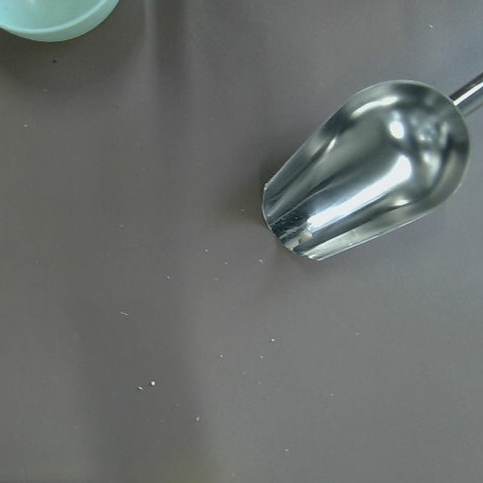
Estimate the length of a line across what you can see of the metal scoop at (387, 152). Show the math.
Physical span ≈ 9.8 cm
Edge pixels: (360, 91), (417, 219)
Span in pixels = √((417 − 360)² + (219 − 91)²) = 140 px
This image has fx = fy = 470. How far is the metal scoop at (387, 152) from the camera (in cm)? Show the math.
Depth = focal length × physical span ÷ span in pixels = 470 × 9.8 ÷ 140 = 32.9 cm
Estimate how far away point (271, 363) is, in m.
0.366
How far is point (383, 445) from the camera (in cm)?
35.8
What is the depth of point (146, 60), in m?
0.378
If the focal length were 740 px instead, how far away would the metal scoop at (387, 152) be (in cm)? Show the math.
Depth = focal length × physical span ÷ span in pixels = 740 × 9.8 ÷ 140 = 51.8 cm
